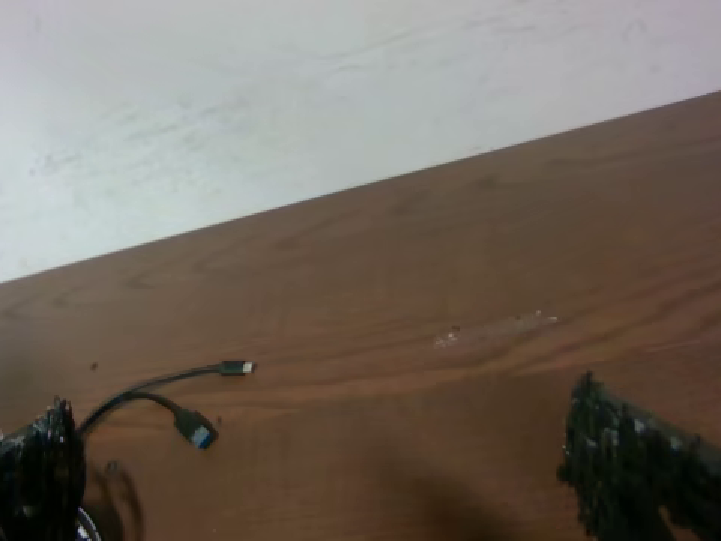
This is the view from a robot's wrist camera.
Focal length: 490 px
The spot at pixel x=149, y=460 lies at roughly 33 centimeters from the camera.
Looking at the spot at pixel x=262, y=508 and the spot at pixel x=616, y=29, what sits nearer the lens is the spot at pixel x=262, y=508.
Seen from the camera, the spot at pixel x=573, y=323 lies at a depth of 33 centimeters.
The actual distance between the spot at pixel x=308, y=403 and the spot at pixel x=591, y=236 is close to 26 centimeters.
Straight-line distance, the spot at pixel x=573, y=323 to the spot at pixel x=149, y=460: 30 centimeters.
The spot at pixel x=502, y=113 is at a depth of 57 centimeters.
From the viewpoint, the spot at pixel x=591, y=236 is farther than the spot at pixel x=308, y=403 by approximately 7 centimeters.
